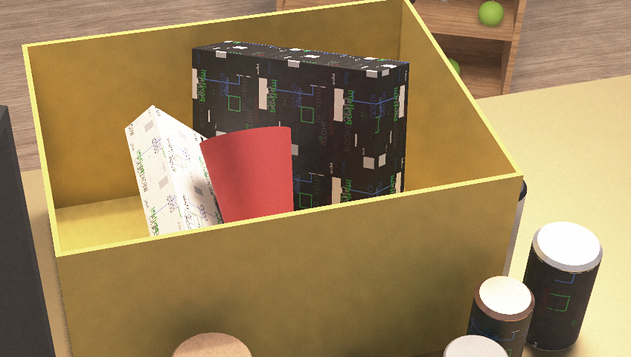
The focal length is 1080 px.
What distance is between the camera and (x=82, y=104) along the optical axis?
1118mm

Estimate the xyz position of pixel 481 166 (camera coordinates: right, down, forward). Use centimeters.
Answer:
(15.6, -1.2, 101.3)

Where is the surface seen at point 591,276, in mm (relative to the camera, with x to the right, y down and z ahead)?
(258, 91, 1009)

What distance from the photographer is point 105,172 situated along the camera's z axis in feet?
3.89

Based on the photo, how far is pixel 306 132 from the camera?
100.7 centimetres

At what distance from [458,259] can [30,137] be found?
6.017 ft

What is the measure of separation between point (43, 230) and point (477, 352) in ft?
1.69

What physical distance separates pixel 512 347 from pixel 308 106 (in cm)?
28.5

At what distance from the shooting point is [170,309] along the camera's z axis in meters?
0.92

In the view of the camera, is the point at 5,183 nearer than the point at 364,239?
Yes

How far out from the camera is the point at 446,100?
1.07m

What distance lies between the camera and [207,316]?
3.081 feet

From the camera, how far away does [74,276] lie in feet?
2.83

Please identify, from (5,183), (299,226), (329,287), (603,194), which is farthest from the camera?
(603,194)

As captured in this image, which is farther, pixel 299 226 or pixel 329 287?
pixel 329 287

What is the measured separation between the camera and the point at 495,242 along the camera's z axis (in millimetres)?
985

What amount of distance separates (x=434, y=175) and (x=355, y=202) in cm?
25.6
